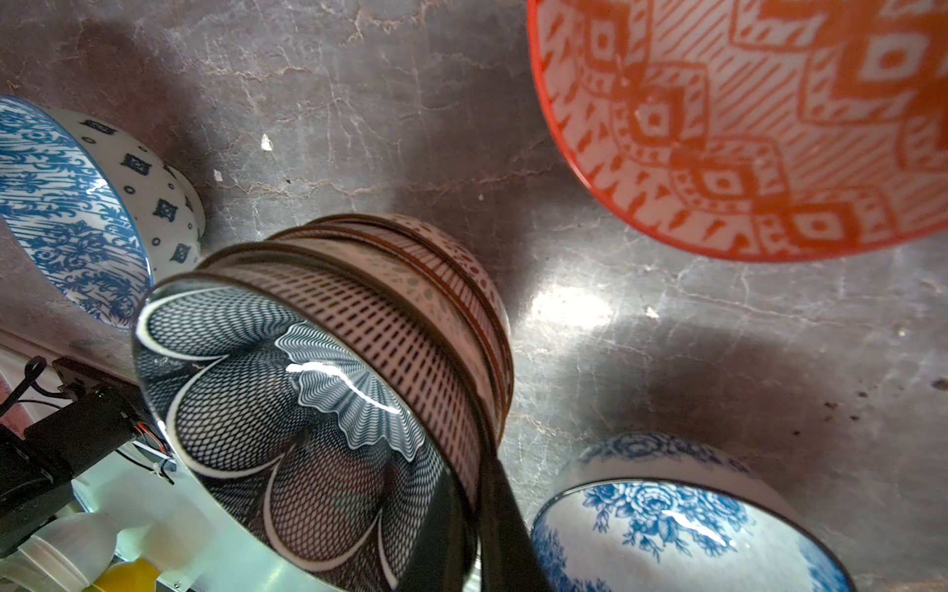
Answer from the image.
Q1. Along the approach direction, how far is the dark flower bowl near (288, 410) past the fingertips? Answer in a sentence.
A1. The forward distance from the fingertips along the gripper's pointing direction to the dark flower bowl near (288, 410) is 4.3 cm.

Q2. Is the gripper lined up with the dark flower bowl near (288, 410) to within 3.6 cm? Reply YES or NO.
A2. NO

